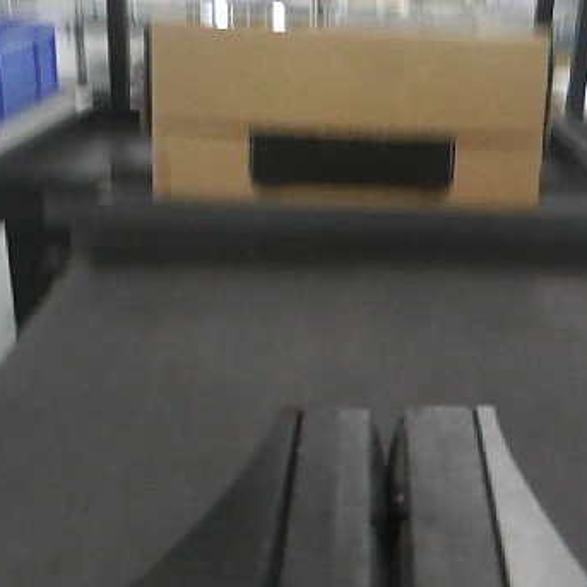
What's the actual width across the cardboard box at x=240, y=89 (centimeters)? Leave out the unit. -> 20.0
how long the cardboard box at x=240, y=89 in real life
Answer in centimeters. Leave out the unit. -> 44.7
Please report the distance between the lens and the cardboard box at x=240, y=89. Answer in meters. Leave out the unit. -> 0.945
